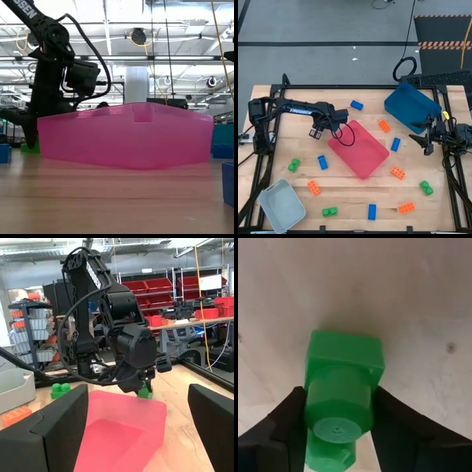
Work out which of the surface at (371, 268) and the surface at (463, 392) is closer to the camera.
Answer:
surface at (371, 268)
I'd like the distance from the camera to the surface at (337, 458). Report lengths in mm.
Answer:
98
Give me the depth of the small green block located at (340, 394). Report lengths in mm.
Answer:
79
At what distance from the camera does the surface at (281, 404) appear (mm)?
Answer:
78
